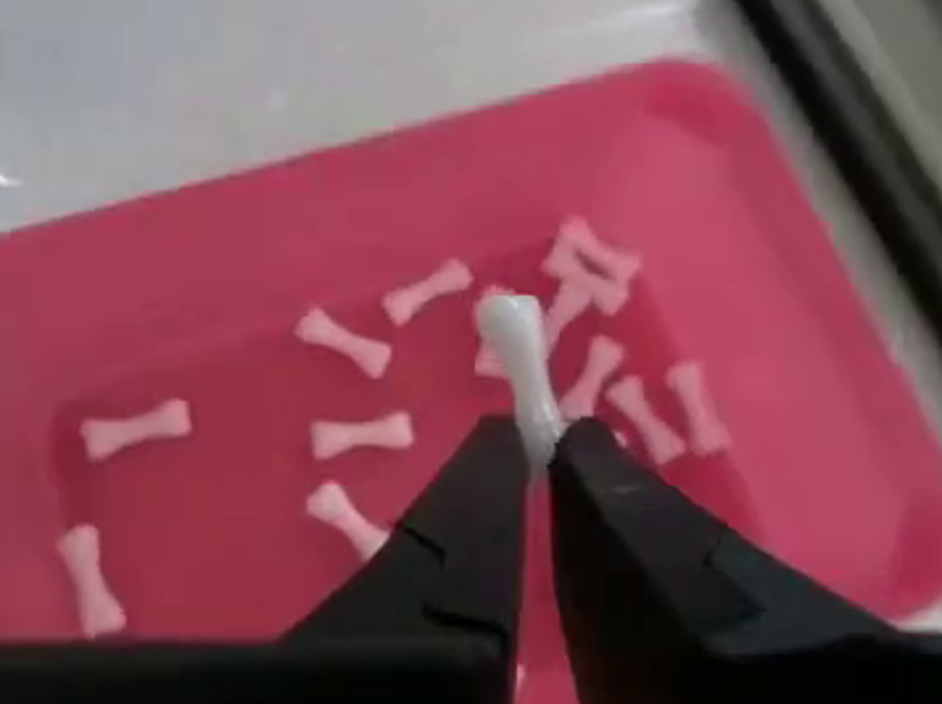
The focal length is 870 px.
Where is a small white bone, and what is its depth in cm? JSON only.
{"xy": [162, 423], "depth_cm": 21.2}
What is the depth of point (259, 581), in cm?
20.3
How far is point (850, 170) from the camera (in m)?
0.27
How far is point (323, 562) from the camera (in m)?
0.21
